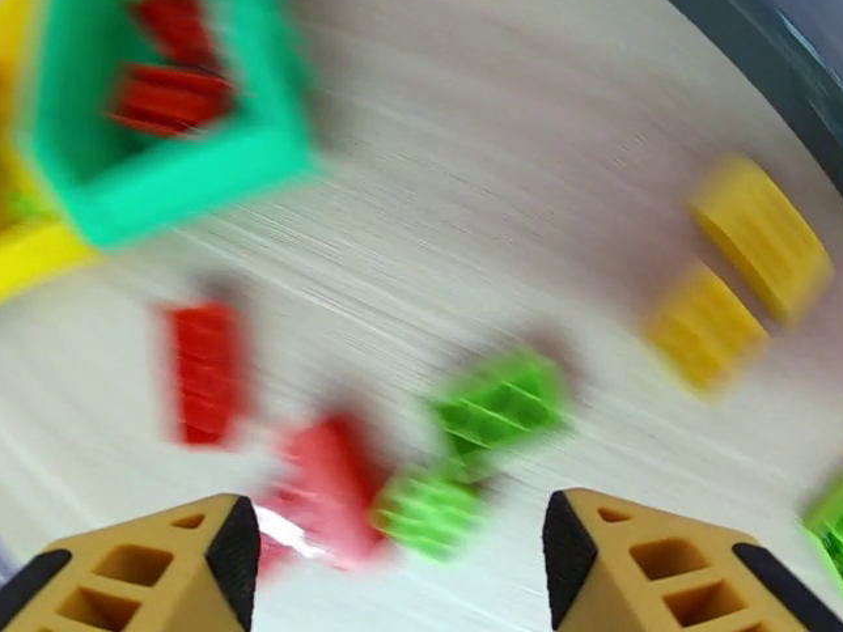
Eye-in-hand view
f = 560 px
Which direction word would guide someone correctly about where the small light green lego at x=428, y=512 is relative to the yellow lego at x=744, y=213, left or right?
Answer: Left.
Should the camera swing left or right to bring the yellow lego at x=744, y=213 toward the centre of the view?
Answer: Right.
